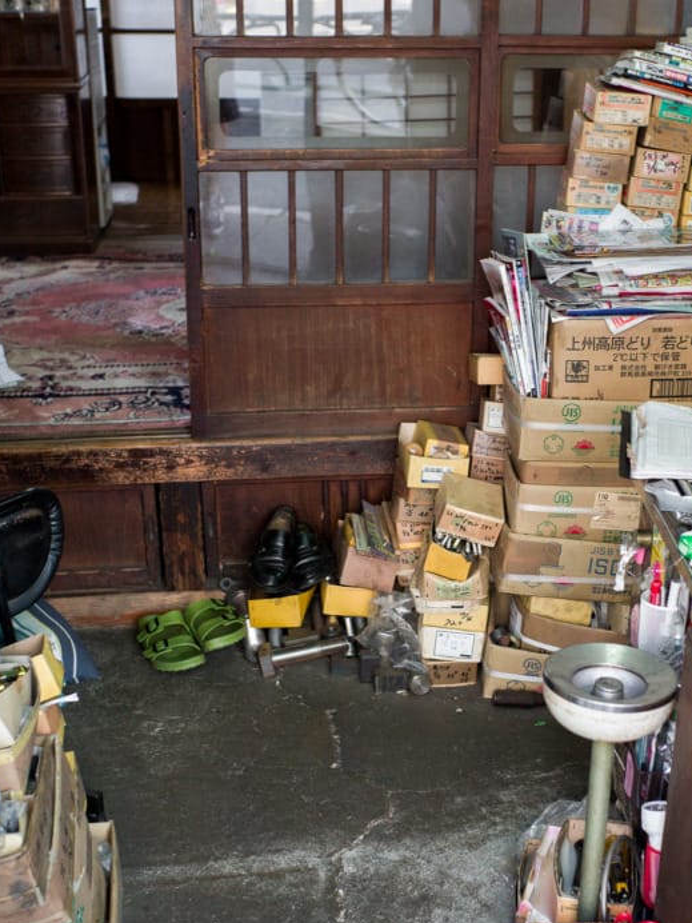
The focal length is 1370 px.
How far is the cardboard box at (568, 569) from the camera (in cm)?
380.5
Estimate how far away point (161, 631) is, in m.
4.172
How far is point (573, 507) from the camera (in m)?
3.738
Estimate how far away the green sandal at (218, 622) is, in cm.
414.8
